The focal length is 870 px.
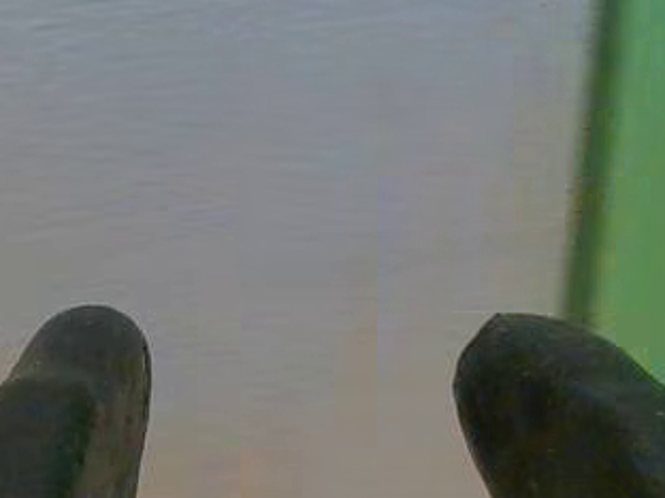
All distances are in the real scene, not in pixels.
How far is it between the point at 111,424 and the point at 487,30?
20.8 cm

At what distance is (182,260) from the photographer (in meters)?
0.25

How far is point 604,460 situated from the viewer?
73 mm

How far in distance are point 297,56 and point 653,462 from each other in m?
0.19

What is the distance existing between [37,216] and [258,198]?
0.205ft

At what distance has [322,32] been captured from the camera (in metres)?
0.24

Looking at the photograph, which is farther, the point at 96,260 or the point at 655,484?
the point at 96,260

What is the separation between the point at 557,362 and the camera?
0.09m

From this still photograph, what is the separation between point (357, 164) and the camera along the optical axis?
0.26 metres

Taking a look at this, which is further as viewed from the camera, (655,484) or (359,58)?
(359,58)

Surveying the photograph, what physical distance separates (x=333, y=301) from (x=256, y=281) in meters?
0.03

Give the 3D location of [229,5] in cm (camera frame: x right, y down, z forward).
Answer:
(-2.8, -6.5, 23.1)

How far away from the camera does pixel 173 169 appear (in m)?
0.24

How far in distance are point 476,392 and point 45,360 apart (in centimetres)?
4.8

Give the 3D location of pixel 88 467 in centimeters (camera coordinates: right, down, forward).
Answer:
(-2.0, 1.8, 6.9)

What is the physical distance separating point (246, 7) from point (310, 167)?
49 millimetres

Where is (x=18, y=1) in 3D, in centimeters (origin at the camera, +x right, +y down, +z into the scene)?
(-7.8, -6.2, 21.1)

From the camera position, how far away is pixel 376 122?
256 mm

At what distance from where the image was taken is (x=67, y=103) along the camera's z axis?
0.733 ft

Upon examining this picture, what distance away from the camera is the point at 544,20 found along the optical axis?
26.2cm
